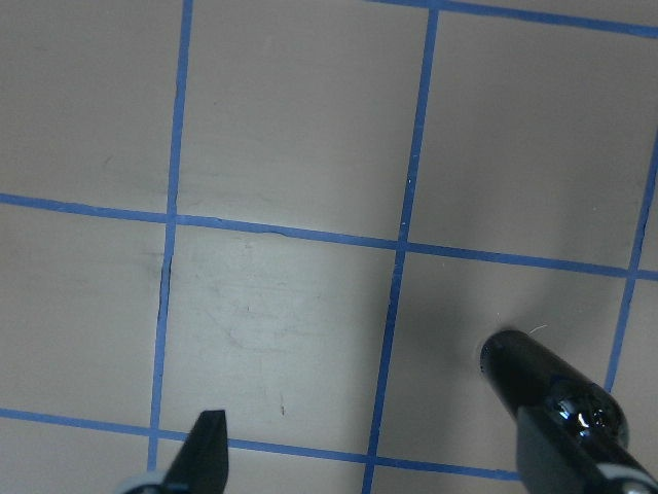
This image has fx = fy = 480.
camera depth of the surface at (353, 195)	19.2 inches
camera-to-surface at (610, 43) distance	18.2 inches
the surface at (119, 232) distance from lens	19.5 inches
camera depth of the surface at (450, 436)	20.4 inches
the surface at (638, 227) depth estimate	19.1 inches
